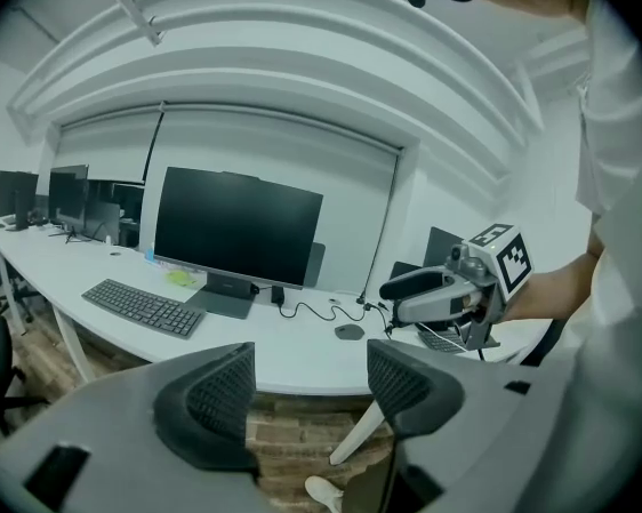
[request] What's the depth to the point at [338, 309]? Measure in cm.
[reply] 76.1
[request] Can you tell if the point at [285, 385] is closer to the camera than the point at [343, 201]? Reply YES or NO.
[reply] YES
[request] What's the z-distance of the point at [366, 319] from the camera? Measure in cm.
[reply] 70.9
